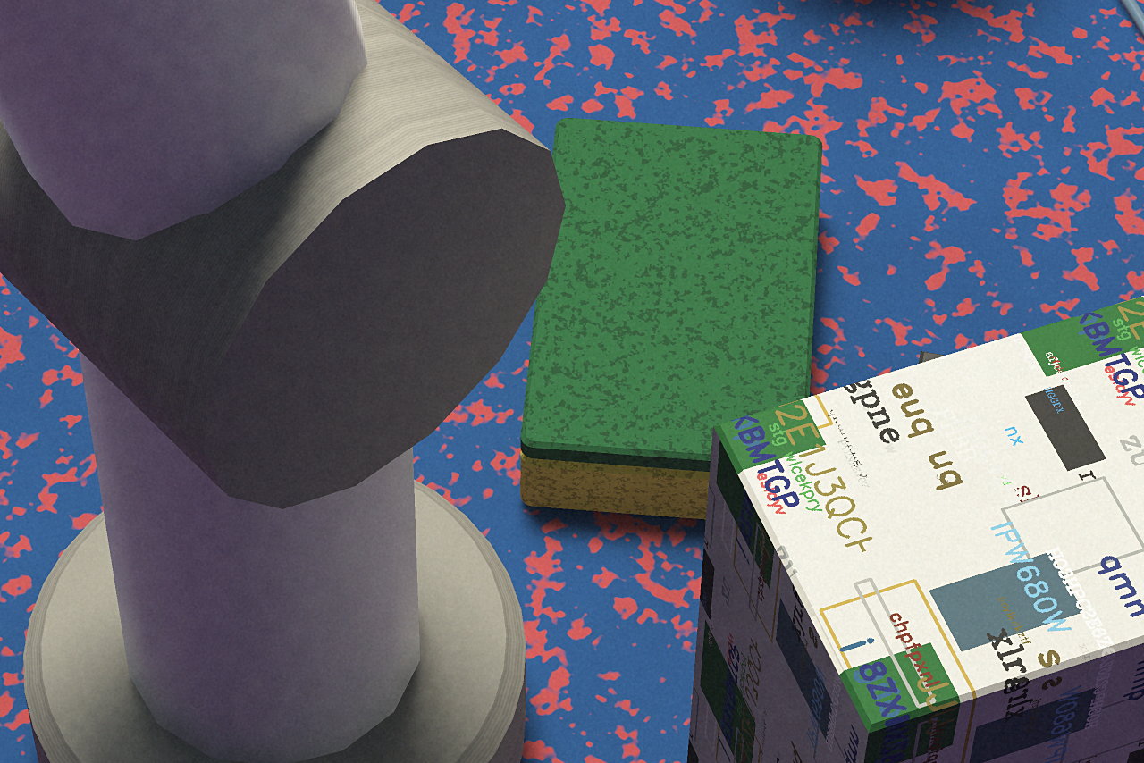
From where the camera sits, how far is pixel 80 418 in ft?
2.604

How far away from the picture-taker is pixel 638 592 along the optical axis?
0.768m

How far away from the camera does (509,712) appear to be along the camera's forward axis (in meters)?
0.712

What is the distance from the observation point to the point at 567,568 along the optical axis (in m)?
0.771

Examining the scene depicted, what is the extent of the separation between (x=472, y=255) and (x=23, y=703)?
0.676 feet

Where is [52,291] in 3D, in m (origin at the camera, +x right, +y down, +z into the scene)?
(-0.085, -0.015, 0.586)

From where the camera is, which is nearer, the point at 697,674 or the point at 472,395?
the point at 697,674

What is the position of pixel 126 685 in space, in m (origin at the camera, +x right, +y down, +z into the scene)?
(-0.089, 0.060, 0.710)

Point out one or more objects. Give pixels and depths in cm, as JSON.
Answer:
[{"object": "sponge", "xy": [666, 309], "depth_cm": 78.3}]

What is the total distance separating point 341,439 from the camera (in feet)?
1.963

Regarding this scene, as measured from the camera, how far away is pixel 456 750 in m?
0.703

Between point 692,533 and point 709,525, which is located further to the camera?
point 692,533

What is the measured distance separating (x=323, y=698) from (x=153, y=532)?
5.9 centimetres

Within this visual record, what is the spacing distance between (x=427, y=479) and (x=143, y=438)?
0.552 ft

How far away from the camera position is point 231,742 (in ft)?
2.279

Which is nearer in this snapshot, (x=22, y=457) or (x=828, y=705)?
(x=828, y=705)

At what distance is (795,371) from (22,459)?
0.171 meters

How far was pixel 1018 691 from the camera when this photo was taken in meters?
0.516
